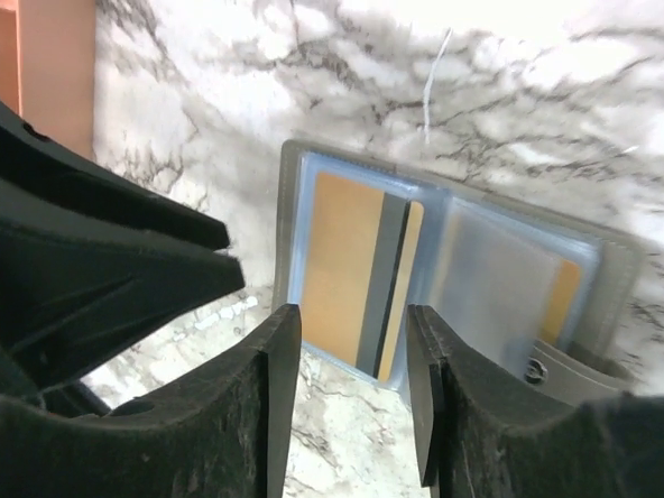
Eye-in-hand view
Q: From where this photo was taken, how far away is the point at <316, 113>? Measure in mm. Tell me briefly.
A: 225 mm or so.
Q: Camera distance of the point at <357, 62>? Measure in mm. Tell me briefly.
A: 207 mm, roughly.
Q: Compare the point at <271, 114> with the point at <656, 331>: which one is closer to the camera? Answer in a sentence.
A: The point at <656, 331> is nearer.
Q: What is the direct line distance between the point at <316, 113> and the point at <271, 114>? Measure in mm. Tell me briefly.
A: About 28 mm apart.
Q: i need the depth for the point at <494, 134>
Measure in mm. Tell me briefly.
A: About 178 mm from the camera.
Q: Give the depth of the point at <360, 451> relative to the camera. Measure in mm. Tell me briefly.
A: Roughly 253 mm from the viewpoint.
